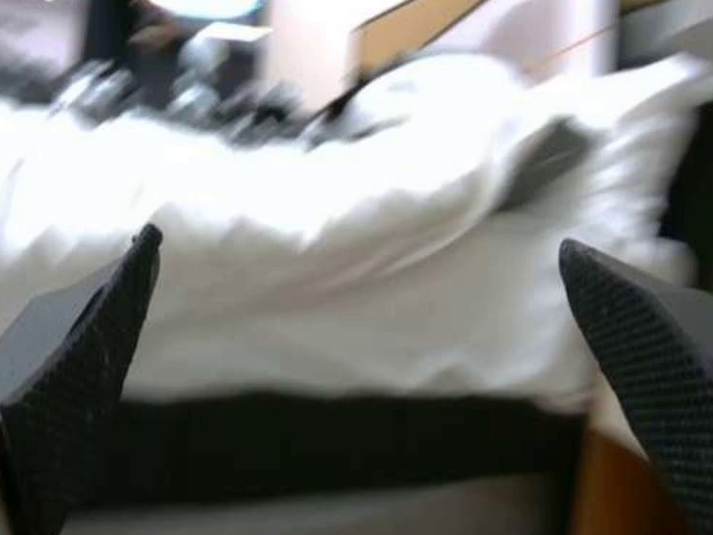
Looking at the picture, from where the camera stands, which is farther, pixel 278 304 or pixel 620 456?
pixel 620 456

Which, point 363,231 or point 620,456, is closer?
point 363,231

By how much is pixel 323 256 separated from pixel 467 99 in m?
0.355

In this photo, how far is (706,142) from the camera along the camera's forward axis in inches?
36.86

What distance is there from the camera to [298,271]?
55.0cm

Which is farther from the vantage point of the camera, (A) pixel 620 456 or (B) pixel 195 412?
(A) pixel 620 456

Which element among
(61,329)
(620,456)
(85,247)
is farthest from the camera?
(620,456)

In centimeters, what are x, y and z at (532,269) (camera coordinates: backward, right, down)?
(-76.5, 27.8, 0.4)

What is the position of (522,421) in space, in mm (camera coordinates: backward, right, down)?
(-827, 283, 201)

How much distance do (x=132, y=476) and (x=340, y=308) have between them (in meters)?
0.296

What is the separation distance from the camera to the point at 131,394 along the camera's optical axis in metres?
0.520

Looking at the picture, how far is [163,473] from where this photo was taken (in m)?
0.561

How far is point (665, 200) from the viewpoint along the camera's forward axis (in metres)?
0.976

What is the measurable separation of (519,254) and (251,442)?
45.9 cm

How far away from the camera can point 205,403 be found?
57.6 cm

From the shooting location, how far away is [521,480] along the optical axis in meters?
0.878

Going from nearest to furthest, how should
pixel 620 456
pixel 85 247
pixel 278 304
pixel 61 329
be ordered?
pixel 61 329
pixel 85 247
pixel 278 304
pixel 620 456

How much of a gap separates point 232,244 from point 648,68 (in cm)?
89.5

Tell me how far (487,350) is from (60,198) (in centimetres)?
58.6

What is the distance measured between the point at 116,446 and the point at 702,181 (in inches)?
42.27

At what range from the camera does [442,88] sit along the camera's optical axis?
0.796m

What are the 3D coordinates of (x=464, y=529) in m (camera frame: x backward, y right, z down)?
(-0.823, 0.184, 0.341)

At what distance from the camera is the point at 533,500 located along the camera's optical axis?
2.966ft
